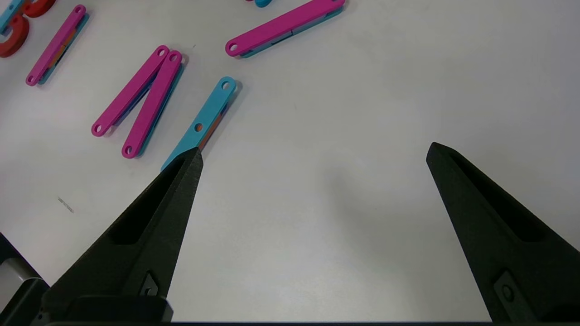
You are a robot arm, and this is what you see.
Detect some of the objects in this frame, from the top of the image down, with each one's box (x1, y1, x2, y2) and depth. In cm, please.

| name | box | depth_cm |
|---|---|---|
| pink plastic strip | [225, 0, 345, 57] | 30.5 |
| pink plastic strip | [26, 5, 87, 86] | 39.4 |
| red curved plastic piece | [0, 14, 29, 58] | 44.1 |
| pink plastic strip | [92, 45, 169, 137] | 33.0 |
| pink plastic strip | [121, 51, 182, 158] | 31.4 |
| blue plastic strip | [161, 77, 236, 171] | 29.1 |

